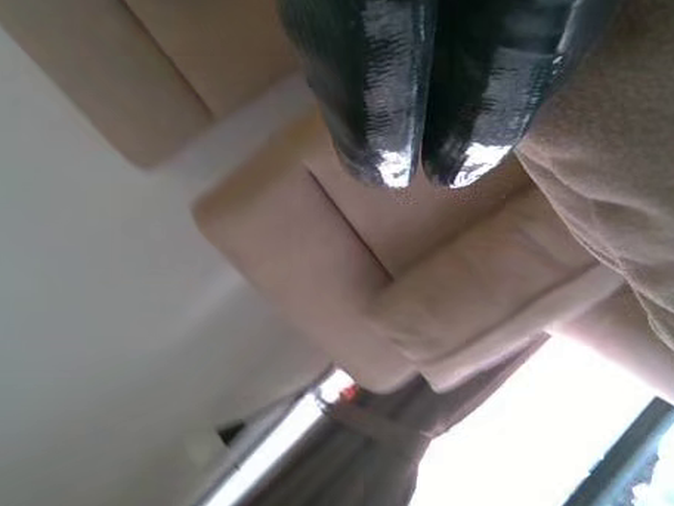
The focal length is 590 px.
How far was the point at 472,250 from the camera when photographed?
99.9 centimetres

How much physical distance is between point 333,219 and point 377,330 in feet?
0.695

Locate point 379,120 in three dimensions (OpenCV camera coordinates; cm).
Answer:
(0.5, -1.6, 6.9)

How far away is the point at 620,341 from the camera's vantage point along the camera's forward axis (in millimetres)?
1042

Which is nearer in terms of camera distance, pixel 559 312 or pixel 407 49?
pixel 407 49

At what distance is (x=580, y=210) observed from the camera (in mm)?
146

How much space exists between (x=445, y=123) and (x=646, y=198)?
2.59 inches

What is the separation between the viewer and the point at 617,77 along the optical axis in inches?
3.85

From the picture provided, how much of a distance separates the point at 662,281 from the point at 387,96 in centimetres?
12.5

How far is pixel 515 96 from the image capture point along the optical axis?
0.214ft

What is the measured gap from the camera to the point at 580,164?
11.8cm

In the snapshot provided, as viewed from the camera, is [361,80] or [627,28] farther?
[627,28]

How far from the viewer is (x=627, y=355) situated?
1.044 meters

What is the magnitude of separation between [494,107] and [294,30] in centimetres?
2.4

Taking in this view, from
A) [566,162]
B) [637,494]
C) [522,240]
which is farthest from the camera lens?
[637,494]

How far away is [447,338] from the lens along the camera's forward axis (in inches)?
40.26

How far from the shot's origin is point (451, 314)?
1.008m

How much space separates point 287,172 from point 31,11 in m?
0.515

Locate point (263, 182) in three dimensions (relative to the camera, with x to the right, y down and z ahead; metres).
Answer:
(-0.118, -0.116, 0.965)

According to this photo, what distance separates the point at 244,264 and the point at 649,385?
0.753 m

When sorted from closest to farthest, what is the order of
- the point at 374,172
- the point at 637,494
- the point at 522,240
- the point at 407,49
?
the point at 407,49 → the point at 374,172 → the point at 522,240 → the point at 637,494

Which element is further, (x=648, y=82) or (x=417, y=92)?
(x=648, y=82)

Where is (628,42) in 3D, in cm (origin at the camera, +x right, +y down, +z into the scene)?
(4.8, -3.4, 9.3)
